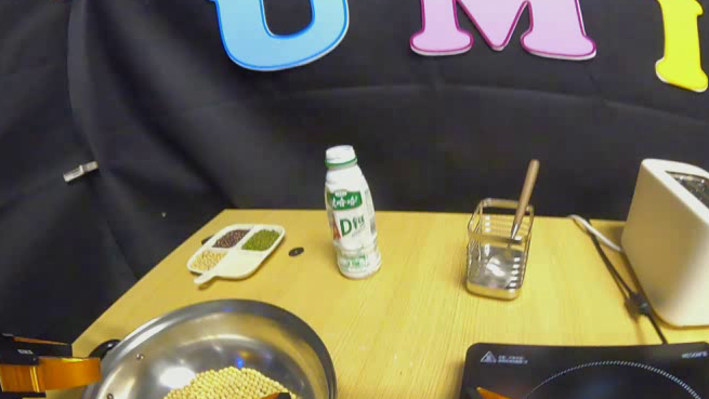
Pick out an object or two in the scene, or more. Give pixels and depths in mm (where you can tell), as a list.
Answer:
- white bottle (352, 216): 451 mm
- black induction cooktop (624, 380): 194 mm
- white toaster (691, 243)
- pot (201, 348): 331 mm
- wooden stick (525, 195): 436 mm

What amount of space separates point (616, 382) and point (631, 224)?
0.325 m

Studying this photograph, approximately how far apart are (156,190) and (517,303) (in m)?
0.857

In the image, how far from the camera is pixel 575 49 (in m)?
0.541

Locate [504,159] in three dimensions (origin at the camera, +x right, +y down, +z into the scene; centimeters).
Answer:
(31.2, -10.3, 68.3)

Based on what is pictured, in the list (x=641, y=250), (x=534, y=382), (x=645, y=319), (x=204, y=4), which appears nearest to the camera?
(x=534, y=382)

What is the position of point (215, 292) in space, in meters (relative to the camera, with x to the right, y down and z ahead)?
(-0.223, 0.160, 0.506)

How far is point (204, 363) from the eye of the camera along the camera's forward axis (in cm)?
32.1

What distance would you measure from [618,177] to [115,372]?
95.8 cm

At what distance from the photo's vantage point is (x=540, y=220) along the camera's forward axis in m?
0.583

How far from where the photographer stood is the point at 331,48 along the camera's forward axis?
65.8 cm

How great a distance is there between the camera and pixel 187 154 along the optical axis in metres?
0.780

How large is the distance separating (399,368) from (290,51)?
2.215 feet

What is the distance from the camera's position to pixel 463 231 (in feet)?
1.919

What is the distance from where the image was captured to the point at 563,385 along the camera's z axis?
21.3 centimetres

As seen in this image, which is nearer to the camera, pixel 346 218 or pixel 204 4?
pixel 346 218

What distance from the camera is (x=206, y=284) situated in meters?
0.527
